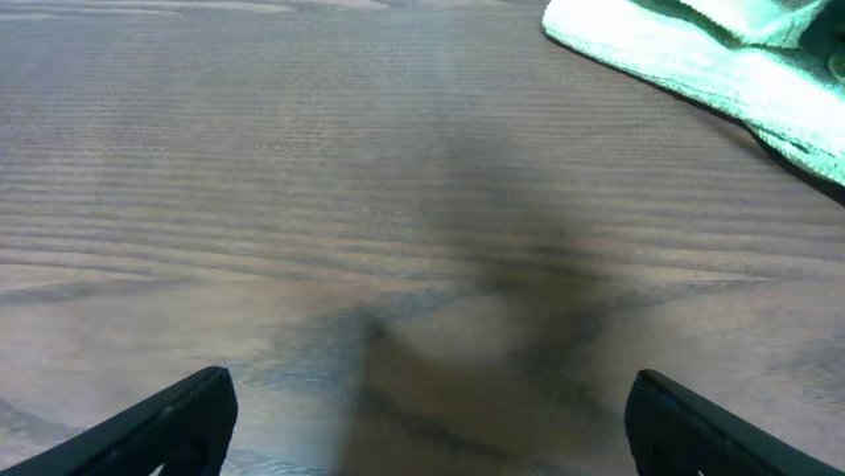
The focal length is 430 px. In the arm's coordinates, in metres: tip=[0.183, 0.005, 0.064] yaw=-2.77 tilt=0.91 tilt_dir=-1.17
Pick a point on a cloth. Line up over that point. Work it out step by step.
Cloth: pixel (714, 61)
Where the gripper would land: (431, 415)
Error right in the picture ≈ 0.151 m
Error up in the picture ≈ 0.174 m
Picture right, in the arm's axes = (cos(yaw), sin(yaw)) = (cos(-2.77), sin(-2.77)) = (-0.932, -0.363)
Picture up, in the arm's axes = (-sin(yaw), cos(yaw)) = (0.363, -0.932)
Move = error right × picture right + error up × picture up = 0.151 × (-0.932, -0.363) + 0.174 × (0.363, -0.932) = (-0.078, -0.217) m
New position = tip + move = (0.183, 0.005) + (-0.078, -0.217) = (0.105, -0.212) m
Length of the move = √((-0.078)² + (-0.217)²) = 0.231 m
Already lined up (within 0.02 m)? 0.231 ≥ 0.02, so no
